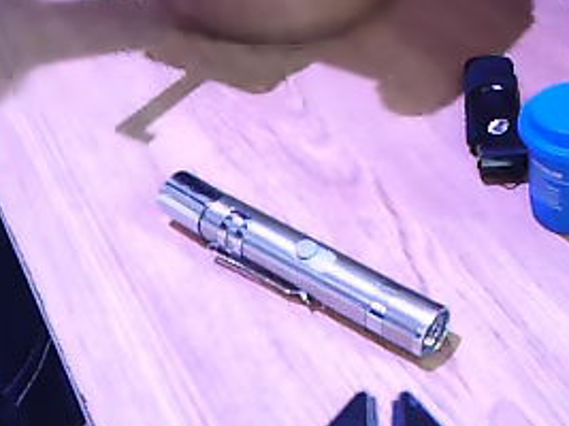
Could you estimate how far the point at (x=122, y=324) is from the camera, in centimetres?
around 30.8 cm

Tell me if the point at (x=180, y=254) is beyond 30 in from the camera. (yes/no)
no

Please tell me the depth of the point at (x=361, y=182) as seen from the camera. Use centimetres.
around 34.7 cm

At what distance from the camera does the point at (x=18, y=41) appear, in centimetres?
around 44.2 cm

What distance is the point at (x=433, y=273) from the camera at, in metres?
around 0.309 m

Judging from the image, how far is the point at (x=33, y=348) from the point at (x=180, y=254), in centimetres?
around 80.1 cm

